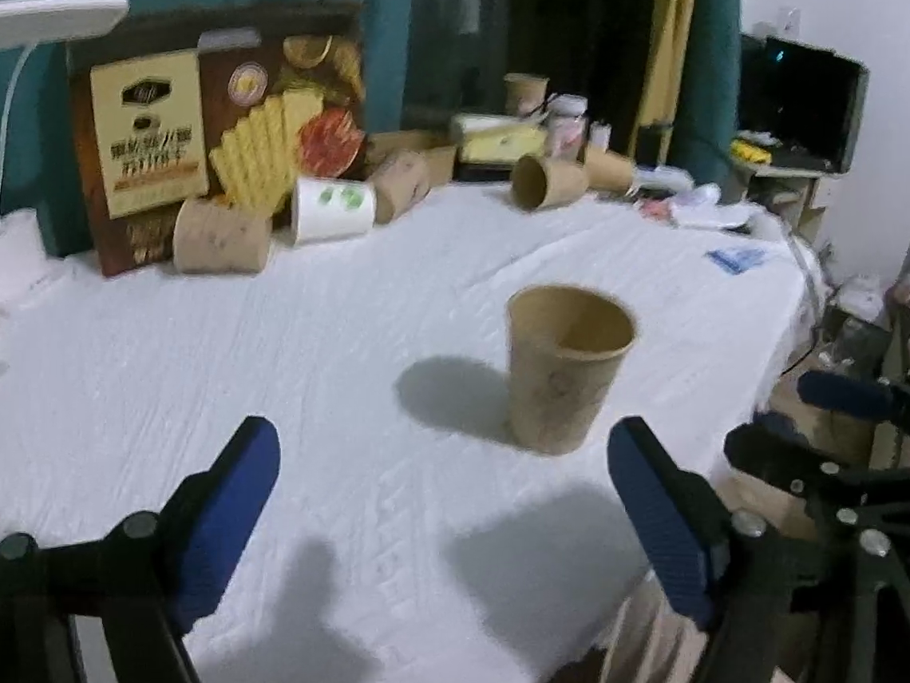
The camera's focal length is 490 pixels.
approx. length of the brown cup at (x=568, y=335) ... 0.098 meters
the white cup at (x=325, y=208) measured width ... 0.061 meters
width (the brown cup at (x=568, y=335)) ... 0.057 meters
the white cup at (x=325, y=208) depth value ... 0.485 meters
